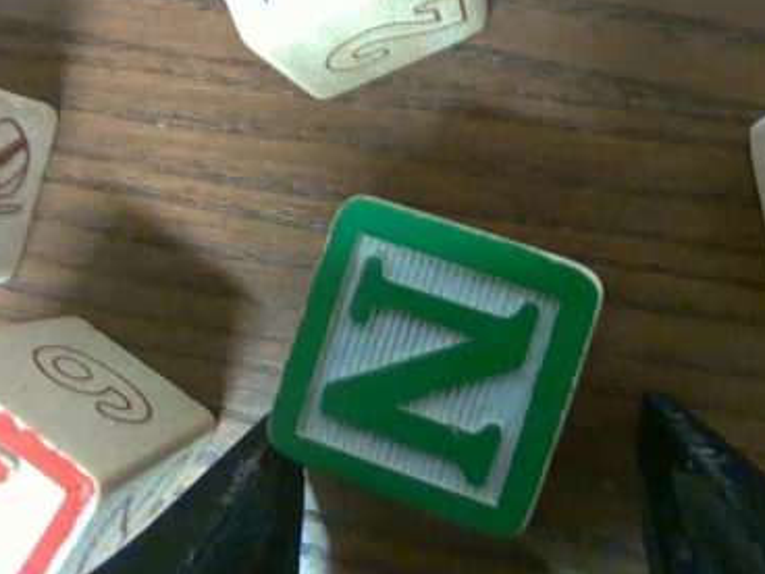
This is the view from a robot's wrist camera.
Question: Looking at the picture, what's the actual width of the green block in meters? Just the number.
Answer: 0.031

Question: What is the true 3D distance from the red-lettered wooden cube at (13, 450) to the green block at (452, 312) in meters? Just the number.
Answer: 0.052

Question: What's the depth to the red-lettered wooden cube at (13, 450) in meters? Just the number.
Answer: 0.075

